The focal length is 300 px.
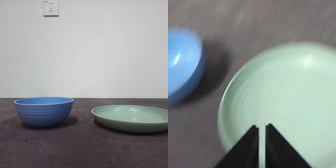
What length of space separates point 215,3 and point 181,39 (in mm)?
132

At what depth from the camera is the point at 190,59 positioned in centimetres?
50.4

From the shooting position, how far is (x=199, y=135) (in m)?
0.434

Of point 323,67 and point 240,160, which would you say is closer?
point 240,160

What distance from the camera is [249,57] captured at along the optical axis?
48.7 cm

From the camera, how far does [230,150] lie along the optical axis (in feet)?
0.328

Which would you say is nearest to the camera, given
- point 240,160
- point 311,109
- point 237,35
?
point 240,160

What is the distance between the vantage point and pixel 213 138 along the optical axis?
0.424 metres

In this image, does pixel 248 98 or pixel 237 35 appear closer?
pixel 248 98

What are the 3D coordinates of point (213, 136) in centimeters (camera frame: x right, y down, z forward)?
(-5.4, 7.3, 42.5)

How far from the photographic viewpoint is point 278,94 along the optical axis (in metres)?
0.429

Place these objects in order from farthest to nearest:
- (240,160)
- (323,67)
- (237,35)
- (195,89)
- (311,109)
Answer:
1. (237,35)
2. (195,89)
3. (323,67)
4. (311,109)
5. (240,160)

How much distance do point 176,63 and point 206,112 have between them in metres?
0.120

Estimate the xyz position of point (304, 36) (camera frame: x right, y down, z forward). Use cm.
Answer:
(8.4, -7.5, 47.6)

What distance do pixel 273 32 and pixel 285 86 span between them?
4.46 inches

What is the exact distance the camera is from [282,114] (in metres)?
0.411

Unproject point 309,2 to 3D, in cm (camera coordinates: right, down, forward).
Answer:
(10.1, -14.3, 51.6)

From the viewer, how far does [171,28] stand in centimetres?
58.7

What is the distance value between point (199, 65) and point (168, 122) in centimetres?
10.0

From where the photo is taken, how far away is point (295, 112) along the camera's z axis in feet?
1.336

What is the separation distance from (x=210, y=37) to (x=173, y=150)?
0.684 ft

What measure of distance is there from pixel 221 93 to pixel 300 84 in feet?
0.402

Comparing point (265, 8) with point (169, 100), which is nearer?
point (169, 100)
